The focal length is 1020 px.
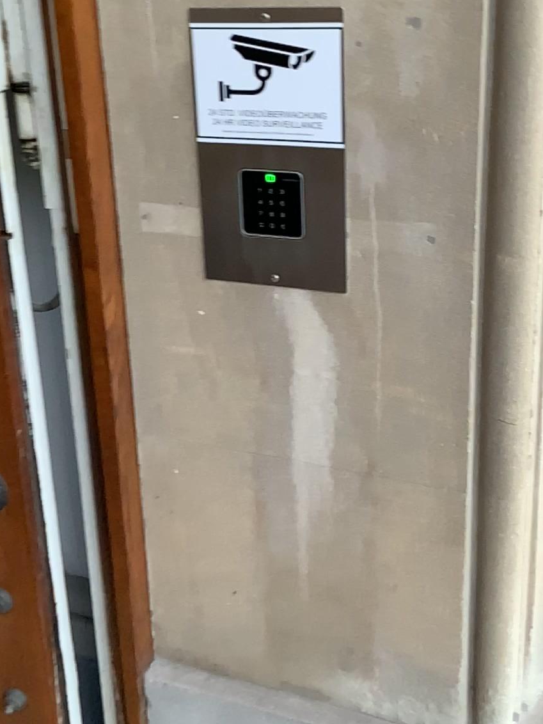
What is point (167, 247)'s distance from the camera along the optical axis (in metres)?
1.37

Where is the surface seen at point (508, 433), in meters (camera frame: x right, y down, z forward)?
(0.29, 0.09, 1.27)

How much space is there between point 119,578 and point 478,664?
1.83 ft

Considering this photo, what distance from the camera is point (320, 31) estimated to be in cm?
116

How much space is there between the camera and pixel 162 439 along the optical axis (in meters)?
1.50

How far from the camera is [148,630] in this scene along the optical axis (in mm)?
1660

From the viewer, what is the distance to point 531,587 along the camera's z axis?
1.42m

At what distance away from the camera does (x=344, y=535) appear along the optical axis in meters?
1.43

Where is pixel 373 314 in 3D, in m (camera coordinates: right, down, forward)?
(0.13, -0.06, 1.28)

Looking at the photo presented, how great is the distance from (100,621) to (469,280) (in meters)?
0.96

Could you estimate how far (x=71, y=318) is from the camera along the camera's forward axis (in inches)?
57.3

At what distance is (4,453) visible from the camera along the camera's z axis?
1511 millimetres

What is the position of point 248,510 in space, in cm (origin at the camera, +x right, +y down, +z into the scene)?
(-3, 21, 149)

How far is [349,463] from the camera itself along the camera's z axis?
1382 millimetres
